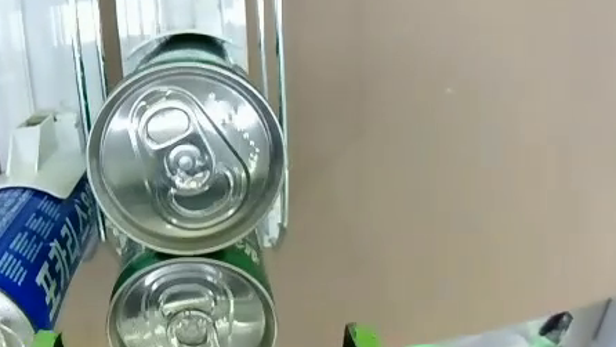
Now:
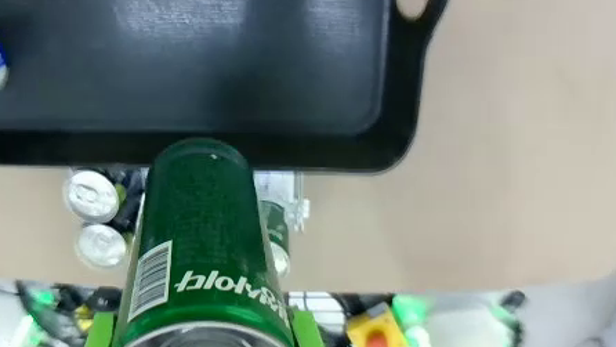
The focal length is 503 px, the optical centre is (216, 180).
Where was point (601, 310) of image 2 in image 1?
[586, 321]
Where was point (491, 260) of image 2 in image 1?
[571, 266]
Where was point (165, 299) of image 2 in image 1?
moved
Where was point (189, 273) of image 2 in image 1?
moved
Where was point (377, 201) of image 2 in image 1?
[404, 181]
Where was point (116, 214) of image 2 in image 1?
out of view
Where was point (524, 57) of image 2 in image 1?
out of view
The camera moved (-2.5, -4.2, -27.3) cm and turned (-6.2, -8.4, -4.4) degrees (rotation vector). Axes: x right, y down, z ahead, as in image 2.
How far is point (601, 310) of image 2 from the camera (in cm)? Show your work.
Same point in image 1: (586, 321)
Lens distortion: too large to triangulate
Depth by eye: about 158.5 cm
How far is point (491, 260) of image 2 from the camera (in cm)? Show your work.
Same point in image 1: (571, 266)
Lens distortion: too large to triangulate
Depth by eye: about 55.5 cm
